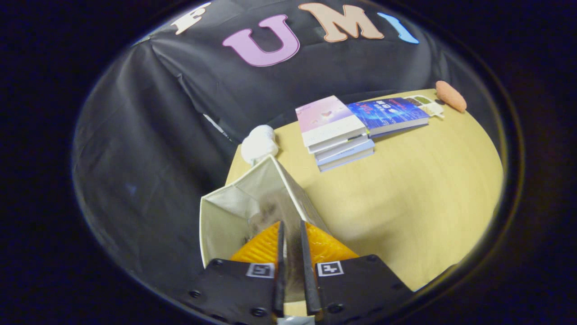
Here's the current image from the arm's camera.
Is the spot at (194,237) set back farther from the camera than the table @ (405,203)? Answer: yes
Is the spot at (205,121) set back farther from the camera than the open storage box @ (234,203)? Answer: yes
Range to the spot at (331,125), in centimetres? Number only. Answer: 35.9
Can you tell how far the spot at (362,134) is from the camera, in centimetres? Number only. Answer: 33.1
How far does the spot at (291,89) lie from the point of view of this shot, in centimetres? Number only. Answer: 60.3
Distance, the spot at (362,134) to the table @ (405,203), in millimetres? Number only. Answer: 216
